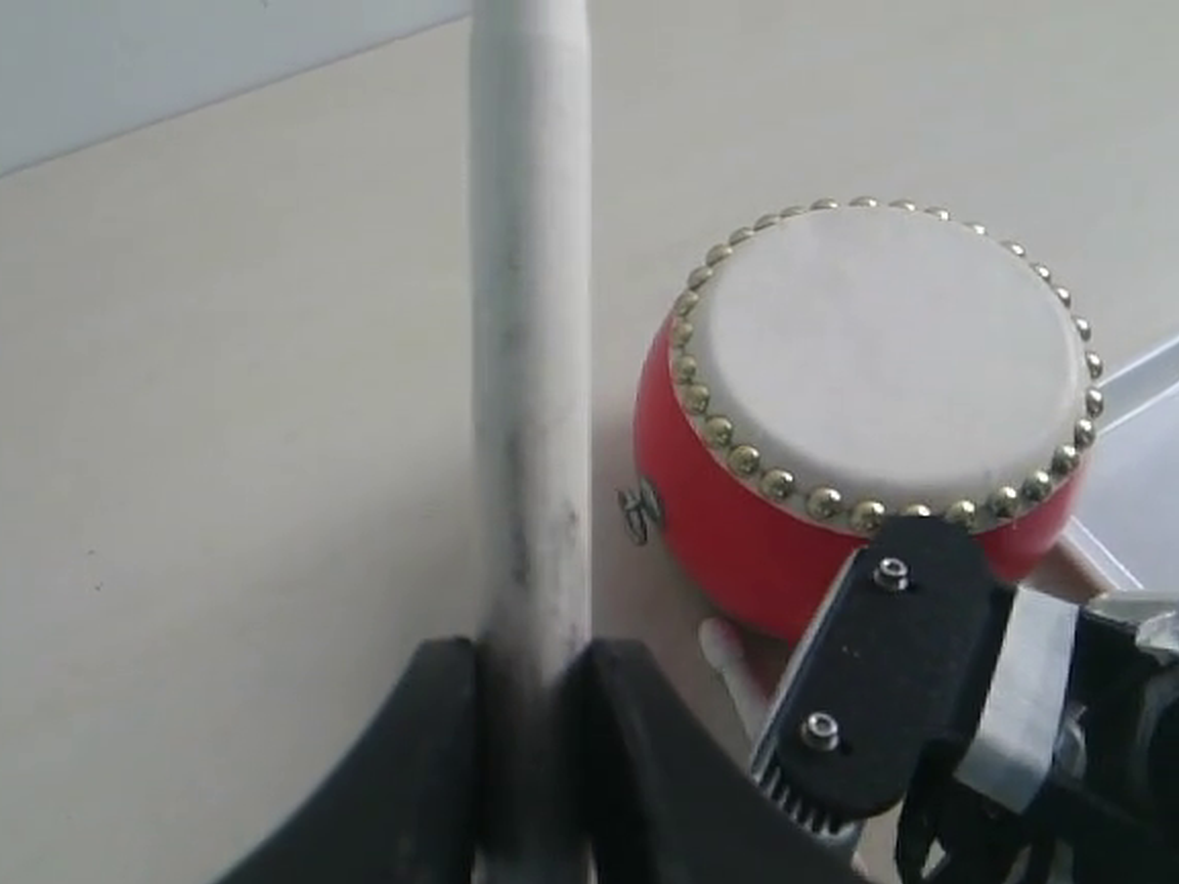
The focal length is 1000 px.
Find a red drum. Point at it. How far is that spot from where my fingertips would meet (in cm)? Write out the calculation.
Where the fingertips would meet: at (535, 714), depth: about 12.0 cm
Red drum: at (860, 363), depth: about 28.6 cm
Ahead = object depth - fingertip depth = 28.6 - 12.0 = 16.6 cm
Right of the fingertips: about 9.4 cm
Down from the fingertips: about -5.5 cm
Straight-line distance = sqrt(ahead^2 + right^2 + down^2) = sqrt(16.6^2 + 9.4^2 + (-5.5)^2) = 19.9 cm
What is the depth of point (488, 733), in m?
0.110
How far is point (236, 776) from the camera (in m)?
0.342
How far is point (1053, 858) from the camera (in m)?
0.177
